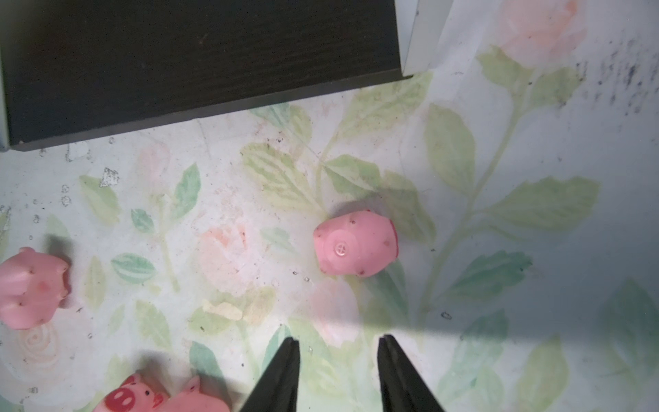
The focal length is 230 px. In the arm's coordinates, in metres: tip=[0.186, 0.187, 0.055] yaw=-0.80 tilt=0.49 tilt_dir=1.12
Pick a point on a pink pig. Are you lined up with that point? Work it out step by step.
Pink pig: pixel (356, 244)
Where the gripper would land: (347, 301)
Error right in the image ≈ 0.007 m
Error up in the image ≈ 0.036 m
Image right, in the arm's axes = (cos(yaw), sin(yaw)) = (cos(-0.80), sin(-0.80)) = (0.697, -0.717)
Image up, in the arm's axes = (-sin(yaw), cos(yaw)) = (0.717, 0.697)
Move = error right * image right + error up * image up = 0.007 * (0.697, -0.717) + 0.036 * (0.717, 0.697) = (0.031, 0.020) m
New position = tip + move = (0.186, 0.187) + (0.031, 0.020) = (0.217, 0.207) m
Distance to move = sqrt(0.031^2 + 0.020^2) = 0.037 m
Lined up (within 0.02 m)? 0.037 >= 0.02, so no
